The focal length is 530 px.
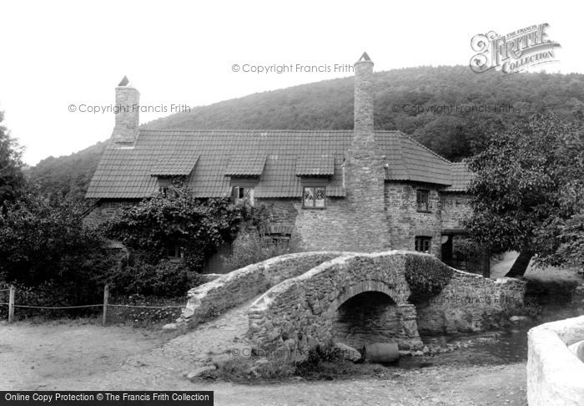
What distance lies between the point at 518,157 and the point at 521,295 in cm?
582

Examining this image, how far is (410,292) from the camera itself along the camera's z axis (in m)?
19.0

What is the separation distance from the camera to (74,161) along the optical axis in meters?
53.0

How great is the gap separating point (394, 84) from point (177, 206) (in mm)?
46970

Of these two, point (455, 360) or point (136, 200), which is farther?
point (136, 200)

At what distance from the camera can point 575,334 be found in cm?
772

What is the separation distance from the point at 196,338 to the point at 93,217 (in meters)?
13.1

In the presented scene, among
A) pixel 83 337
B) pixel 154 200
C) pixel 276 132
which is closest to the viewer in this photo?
pixel 83 337

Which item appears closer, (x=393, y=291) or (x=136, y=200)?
(x=393, y=291)

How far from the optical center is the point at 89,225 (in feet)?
64.7

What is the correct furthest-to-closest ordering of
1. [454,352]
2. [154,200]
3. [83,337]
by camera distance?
[154,200], [454,352], [83,337]

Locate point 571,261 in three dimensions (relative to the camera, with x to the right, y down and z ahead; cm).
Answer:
(888, 185, 1680)

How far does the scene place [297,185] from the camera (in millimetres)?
24062

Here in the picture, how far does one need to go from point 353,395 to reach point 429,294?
1046 centimetres

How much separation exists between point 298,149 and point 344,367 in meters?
14.5

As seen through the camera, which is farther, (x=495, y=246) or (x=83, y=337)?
(x=495, y=246)

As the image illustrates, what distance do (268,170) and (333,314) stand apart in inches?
446

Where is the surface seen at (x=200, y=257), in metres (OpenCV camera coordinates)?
(-3.92, 2.35, 22.67)

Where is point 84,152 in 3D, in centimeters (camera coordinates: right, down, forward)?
(-2294, -558, 5841)

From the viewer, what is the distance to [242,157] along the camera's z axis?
2533 centimetres

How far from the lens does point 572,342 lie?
7.65 m

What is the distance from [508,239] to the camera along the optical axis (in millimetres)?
22500

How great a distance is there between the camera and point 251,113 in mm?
61531
